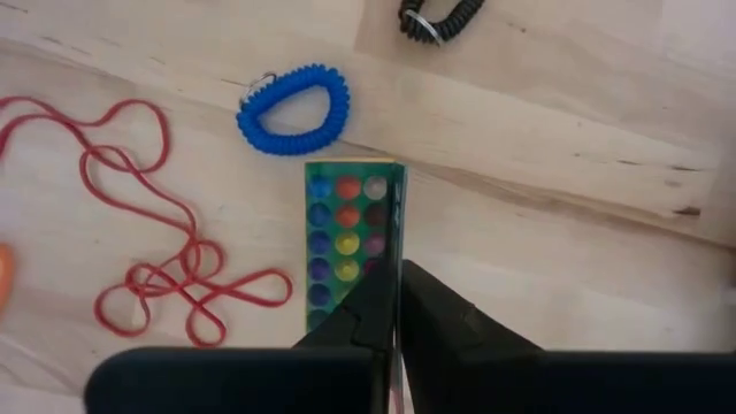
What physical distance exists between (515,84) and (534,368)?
0.193 meters

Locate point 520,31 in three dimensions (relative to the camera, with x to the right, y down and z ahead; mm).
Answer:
(82, -94, 194)

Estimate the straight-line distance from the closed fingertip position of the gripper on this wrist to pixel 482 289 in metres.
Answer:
0.124

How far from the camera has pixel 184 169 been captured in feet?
0.654

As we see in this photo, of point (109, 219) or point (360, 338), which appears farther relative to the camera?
point (109, 219)

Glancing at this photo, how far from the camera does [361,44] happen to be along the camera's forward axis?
0.632 ft

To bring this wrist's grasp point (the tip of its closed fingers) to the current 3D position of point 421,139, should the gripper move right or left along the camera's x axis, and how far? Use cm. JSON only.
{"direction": "right", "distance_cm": 2.0}

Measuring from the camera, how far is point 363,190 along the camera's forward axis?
0.105 metres

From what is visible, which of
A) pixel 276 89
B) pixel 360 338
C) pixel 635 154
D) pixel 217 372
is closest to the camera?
pixel 217 372

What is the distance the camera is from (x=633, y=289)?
0.716 feet

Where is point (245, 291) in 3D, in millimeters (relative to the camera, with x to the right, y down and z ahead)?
(-67, 45, 211)

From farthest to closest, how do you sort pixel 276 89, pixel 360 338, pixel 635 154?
pixel 635 154
pixel 276 89
pixel 360 338

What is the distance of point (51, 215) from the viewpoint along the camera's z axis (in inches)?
7.91

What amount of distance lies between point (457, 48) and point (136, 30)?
16.5 centimetres

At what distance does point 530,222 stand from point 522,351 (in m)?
0.168

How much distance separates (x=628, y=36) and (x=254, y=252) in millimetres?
233

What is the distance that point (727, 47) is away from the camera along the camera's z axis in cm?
19.8

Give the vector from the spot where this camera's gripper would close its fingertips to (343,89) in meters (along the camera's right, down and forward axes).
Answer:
(-0.021, -0.080, 0.079)

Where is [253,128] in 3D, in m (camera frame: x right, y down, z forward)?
(-0.056, -0.042, 0.189)

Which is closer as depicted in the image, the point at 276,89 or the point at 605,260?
the point at 276,89

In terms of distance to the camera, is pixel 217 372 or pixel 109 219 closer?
pixel 217 372

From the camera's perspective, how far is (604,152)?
20.5 cm

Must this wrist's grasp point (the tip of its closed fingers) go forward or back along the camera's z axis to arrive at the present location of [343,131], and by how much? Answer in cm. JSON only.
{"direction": "forward", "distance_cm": 9.0}

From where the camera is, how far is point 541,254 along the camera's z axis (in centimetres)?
21.3

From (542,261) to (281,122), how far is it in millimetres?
166

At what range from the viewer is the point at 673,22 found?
0.642ft
